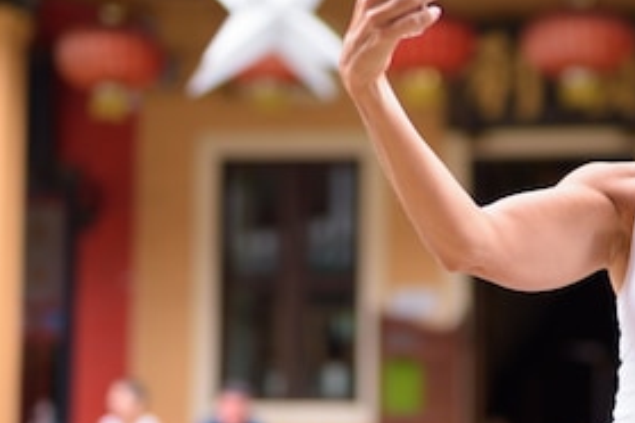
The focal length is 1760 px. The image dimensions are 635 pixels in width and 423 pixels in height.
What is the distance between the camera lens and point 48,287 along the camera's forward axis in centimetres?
1225

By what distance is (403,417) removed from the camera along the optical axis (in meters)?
11.6

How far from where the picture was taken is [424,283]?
11.8 meters

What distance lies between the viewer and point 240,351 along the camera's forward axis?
39.8ft

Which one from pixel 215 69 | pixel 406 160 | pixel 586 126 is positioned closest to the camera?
pixel 406 160

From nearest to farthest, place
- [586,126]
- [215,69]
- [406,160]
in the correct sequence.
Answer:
[406,160] → [215,69] → [586,126]

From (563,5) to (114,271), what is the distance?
358 centimetres

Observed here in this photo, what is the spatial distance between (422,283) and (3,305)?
280 cm

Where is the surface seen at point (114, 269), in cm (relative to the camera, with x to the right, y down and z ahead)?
(-139, 40, 1221)

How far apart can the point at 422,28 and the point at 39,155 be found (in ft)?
33.8

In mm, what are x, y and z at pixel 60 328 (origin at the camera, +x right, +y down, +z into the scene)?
(-1765, 806, 12248)

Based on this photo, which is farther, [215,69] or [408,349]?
[408,349]

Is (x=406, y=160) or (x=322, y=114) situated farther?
(x=322, y=114)

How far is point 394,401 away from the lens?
38.3 feet

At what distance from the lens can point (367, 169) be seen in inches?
469

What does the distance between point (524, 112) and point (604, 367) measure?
3.23 meters

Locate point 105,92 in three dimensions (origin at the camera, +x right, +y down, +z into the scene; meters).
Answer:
(-1.33, -0.76, 11.22)

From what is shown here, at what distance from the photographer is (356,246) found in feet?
39.2

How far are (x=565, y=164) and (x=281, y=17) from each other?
3837 millimetres

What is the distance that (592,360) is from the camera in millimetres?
14244

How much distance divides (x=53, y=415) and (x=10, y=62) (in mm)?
2653

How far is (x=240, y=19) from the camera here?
8.82 m
